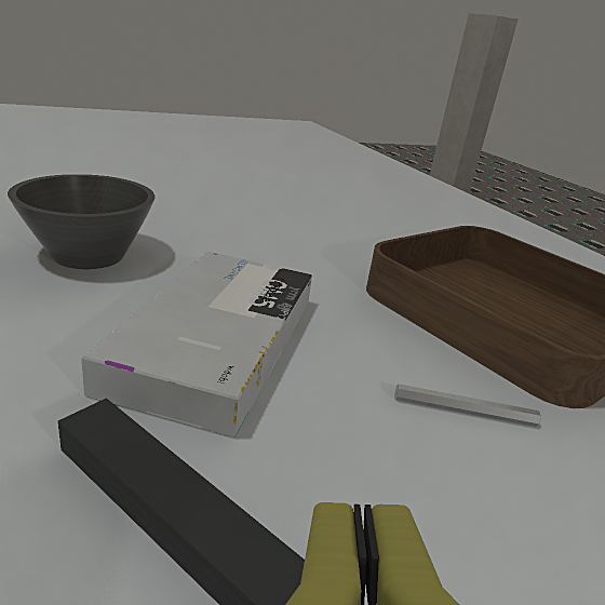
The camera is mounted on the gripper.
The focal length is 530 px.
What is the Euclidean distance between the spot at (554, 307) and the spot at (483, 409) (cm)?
15.2 cm
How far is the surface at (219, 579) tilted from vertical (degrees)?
1°
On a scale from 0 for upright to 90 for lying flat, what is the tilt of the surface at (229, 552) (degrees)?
90°
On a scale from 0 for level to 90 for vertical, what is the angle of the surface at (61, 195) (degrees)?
65°
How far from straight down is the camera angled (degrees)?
62°
